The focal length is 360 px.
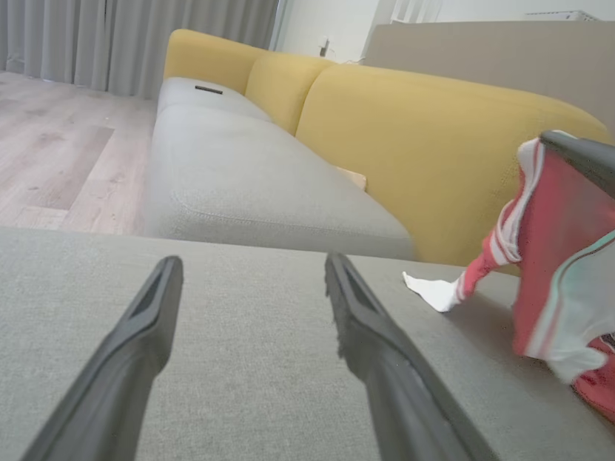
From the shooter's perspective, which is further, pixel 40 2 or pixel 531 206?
pixel 40 2

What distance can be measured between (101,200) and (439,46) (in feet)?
4.51

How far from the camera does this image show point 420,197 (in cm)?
91.7

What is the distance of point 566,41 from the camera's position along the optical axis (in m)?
1.00

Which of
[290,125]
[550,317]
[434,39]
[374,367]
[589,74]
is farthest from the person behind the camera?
[290,125]

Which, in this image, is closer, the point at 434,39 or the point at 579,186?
the point at 579,186

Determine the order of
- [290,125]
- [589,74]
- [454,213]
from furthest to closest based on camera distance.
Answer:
[290,125], [589,74], [454,213]

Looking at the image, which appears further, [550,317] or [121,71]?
[121,71]

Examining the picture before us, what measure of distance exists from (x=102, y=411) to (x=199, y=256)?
1.206ft

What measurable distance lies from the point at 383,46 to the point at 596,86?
104.0 cm

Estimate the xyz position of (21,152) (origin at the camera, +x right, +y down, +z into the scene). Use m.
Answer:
(-1.235, -0.344, 1.386)

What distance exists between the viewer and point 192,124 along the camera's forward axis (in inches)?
43.33

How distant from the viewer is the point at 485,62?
4.015 feet

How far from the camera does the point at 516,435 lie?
30.7 cm

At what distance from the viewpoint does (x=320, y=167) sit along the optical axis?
1.06 metres

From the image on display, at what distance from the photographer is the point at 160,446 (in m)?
0.20

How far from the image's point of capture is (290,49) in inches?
114.34

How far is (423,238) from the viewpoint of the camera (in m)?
0.89

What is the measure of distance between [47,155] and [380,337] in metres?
1.84

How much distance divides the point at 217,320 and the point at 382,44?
1792mm

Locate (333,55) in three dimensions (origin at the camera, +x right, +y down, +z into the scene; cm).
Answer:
(14.9, -104.1, 218.8)

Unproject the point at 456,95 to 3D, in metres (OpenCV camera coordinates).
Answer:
(0.349, -0.318, 0.909)

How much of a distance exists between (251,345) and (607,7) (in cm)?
148.4
